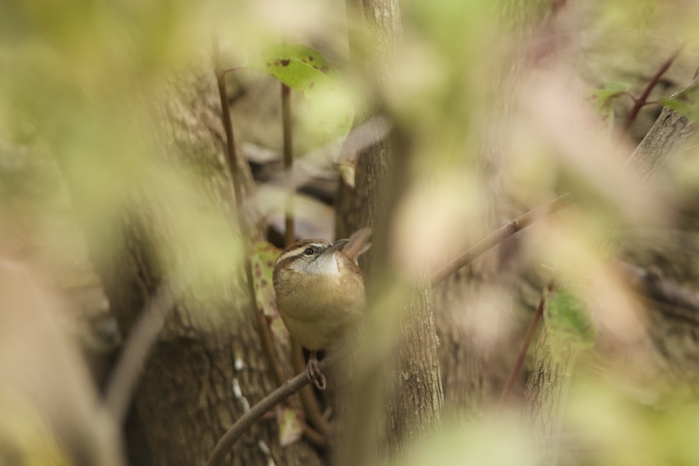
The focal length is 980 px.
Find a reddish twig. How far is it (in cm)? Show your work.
Position in the image: (521, 353)
Opposite edges: (499, 406), (542, 296)
Apparent size = √((542 − 499)² + (406 − 296)²) = 118 px
Real size ≈ 9.4 cm
Distance = focal length × real size ÷ apparent size = 980 × 9.4 ÷ 118 = 78.1 cm
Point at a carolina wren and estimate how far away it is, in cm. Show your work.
Position in the image: (320, 293)
Opposite edges: (309, 378), (328, 242)
Apparent size = √((328 − 309)² + (378 − 242)²) = 137 px
Real size ≈ 11.2 cm
Distance = focal length × real size ÷ apparent size = 980 × 11.2 ÷ 137 = 80.1 cm
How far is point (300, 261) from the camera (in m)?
0.825
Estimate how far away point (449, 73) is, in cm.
42.2
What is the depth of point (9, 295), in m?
0.547
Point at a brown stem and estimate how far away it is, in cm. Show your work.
Position in the image: (238, 200)
Opposite edges: (216, 41), (311, 440)
Apparent size = √((311 − 216)² + (440 − 41)²) = 410 px
Real size ≈ 35.1 cm
Distance = focal length × real size ÷ apparent size = 980 × 35.1 ÷ 410 = 83.9 cm
